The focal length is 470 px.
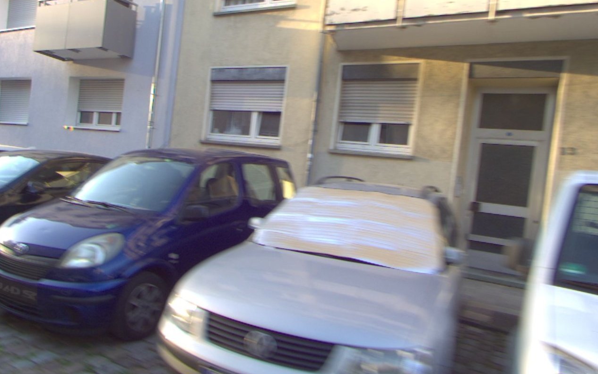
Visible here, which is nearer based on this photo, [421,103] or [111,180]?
[111,180]

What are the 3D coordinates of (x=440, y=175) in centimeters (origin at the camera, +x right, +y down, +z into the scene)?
(241, -18, 818)

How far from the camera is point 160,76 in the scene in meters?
11.0

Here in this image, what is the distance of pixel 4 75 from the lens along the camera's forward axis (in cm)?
1393

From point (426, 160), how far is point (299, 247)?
216 inches

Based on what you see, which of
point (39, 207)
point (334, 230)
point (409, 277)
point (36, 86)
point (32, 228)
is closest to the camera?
point (409, 277)

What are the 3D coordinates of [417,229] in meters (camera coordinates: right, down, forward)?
(0.89, 0.31, 3.59)

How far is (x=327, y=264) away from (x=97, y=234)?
74.7 inches

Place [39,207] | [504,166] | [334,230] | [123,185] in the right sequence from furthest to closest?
1. [504,166]
2. [123,185]
3. [39,207]
4. [334,230]

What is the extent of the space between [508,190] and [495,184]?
9.3 inches

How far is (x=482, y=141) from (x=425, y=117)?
1104mm

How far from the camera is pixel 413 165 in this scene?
8.41 meters

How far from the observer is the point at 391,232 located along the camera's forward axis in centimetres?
353

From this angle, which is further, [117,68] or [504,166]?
[117,68]

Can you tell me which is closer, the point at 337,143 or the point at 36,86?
the point at 337,143

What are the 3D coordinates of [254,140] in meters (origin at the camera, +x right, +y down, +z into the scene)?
(-0.97, -0.96, 10.06)

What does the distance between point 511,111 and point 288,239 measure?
20.8 ft

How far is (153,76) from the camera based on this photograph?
11.1m

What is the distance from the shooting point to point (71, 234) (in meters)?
3.65

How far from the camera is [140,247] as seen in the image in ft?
12.3

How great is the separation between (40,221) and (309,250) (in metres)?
2.42

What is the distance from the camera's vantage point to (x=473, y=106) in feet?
27.9

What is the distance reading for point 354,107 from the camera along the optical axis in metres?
9.01
